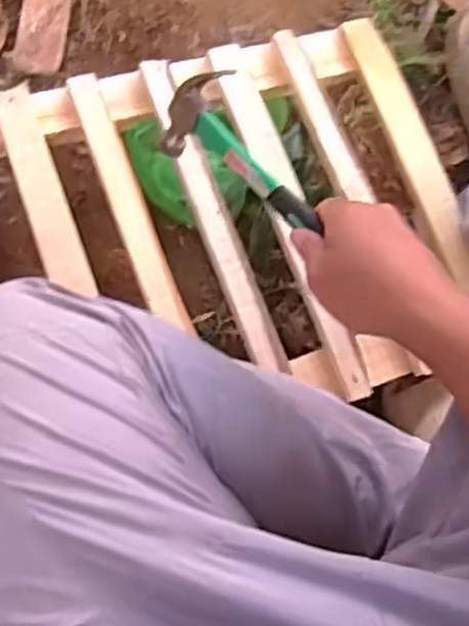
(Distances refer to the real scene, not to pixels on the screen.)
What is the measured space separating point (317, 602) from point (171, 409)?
16.8cm

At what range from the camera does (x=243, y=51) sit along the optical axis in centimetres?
78.4

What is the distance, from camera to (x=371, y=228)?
479 millimetres

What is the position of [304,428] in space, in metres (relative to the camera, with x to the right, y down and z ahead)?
(0.054, 0.091, 0.579)

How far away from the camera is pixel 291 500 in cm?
56.2

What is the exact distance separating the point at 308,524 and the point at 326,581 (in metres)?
0.14

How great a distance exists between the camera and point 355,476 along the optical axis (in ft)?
1.95

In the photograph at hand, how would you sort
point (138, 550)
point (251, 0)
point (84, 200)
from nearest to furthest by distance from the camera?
point (138, 550), point (84, 200), point (251, 0)

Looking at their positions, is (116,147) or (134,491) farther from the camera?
(116,147)

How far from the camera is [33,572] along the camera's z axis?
425mm

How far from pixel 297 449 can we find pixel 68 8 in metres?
0.63

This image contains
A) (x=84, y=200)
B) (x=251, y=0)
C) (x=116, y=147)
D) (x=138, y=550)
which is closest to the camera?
(x=138, y=550)

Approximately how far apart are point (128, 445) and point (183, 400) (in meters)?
0.07

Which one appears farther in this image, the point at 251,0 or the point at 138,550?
the point at 251,0

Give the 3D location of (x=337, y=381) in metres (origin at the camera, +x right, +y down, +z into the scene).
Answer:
(0.101, 0.067, 0.723)

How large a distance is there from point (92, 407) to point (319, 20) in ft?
2.27

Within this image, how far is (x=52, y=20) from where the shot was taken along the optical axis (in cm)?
86.2

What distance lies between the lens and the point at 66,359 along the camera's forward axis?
1.600 ft

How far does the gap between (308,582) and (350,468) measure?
184mm

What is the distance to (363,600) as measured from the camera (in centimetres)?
41.7

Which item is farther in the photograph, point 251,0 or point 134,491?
point 251,0

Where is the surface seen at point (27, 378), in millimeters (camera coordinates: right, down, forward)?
(-138, 43, 473)

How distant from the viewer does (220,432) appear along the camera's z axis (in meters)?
0.54
